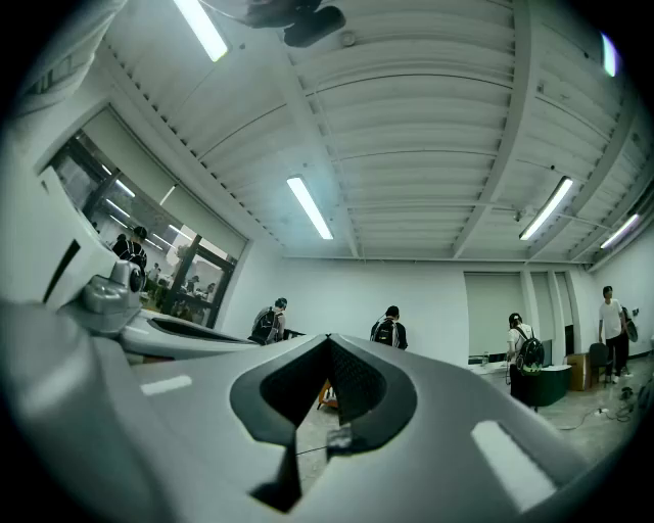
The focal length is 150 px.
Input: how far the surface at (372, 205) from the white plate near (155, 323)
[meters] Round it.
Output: The camera can't see the white plate from here.
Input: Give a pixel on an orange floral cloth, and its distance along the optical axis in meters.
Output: I can't tell, because I don't see any orange floral cloth.
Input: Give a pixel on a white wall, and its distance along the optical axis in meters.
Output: (438, 297), 2.3 m
